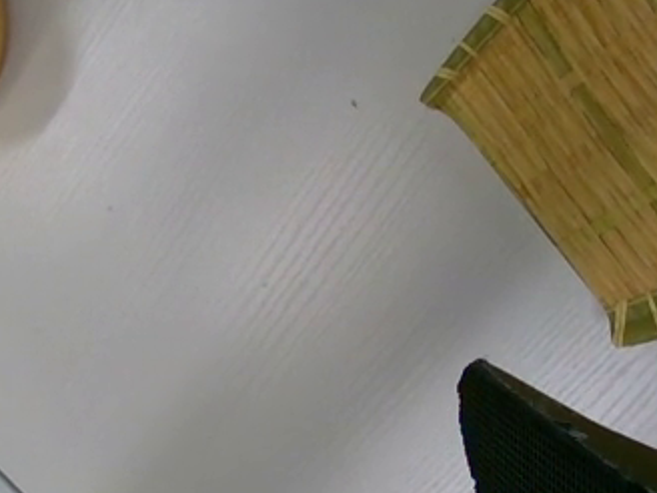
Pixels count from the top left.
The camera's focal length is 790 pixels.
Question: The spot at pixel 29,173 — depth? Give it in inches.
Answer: 15.5 inches

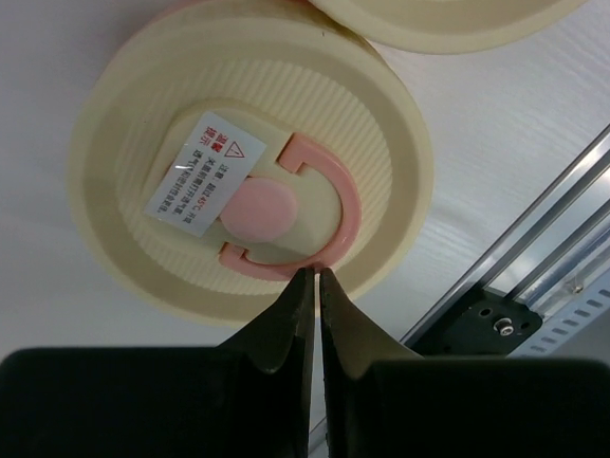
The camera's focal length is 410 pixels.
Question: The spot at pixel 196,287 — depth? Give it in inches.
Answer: 6.1 inches

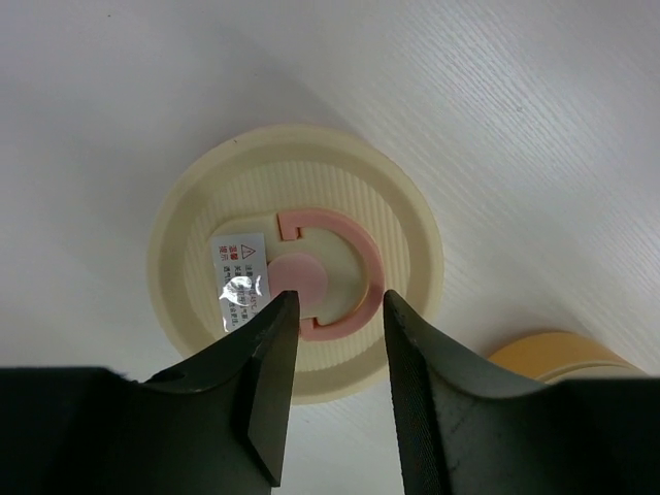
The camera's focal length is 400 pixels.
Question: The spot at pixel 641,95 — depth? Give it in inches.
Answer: 8.2 inches

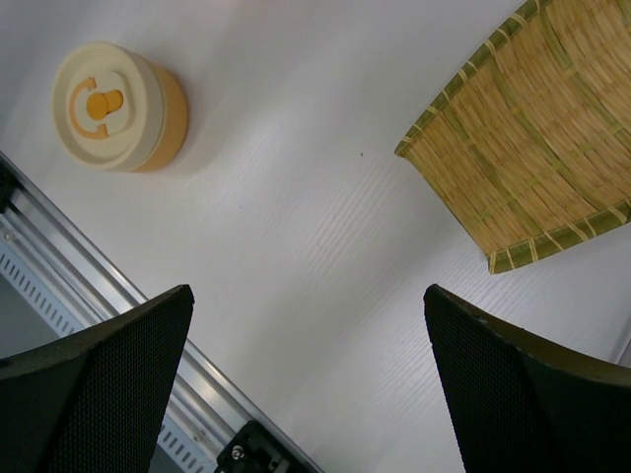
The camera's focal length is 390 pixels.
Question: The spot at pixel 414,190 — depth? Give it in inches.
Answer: 13.2 inches

